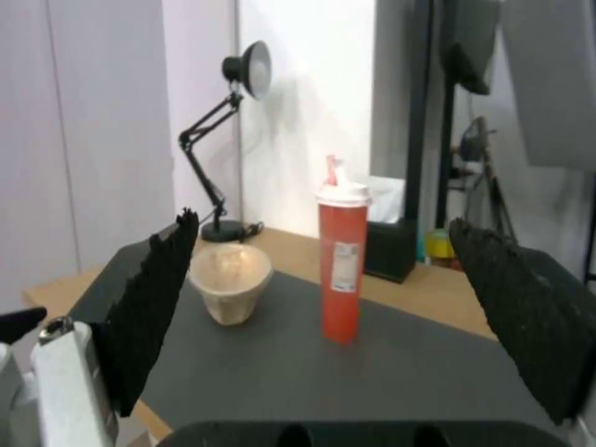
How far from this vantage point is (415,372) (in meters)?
0.430

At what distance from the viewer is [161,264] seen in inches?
3.64

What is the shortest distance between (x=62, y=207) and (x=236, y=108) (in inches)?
27.79

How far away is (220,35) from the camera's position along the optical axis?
1.157m

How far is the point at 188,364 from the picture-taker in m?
0.442

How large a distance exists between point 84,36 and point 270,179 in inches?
30.60

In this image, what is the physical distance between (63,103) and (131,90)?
0.243 meters

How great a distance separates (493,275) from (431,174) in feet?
4.635

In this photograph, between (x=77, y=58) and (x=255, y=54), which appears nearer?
(x=255, y=54)

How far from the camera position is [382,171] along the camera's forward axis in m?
0.958

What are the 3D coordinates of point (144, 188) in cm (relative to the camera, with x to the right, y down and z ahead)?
(-66.7, -11.5, 130.1)

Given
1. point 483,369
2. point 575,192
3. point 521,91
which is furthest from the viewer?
point 575,192

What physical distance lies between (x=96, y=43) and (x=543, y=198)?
10.860 feet

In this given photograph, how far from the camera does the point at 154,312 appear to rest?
8.7cm

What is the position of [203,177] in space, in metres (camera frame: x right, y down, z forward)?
(-0.315, -0.115, 1.007)

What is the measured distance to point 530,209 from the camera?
2.695 metres

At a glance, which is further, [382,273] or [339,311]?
[382,273]

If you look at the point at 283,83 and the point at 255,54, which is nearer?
the point at 255,54

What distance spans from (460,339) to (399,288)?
0.185 meters

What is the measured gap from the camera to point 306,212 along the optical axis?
103.5cm

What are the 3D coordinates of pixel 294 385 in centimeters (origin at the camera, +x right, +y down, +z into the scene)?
(-0.5, 16.4, 40.6)

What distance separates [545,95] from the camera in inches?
60.40

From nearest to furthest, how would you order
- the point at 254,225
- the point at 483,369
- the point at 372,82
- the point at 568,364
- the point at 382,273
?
the point at 568,364 < the point at 483,369 < the point at 382,273 < the point at 372,82 < the point at 254,225
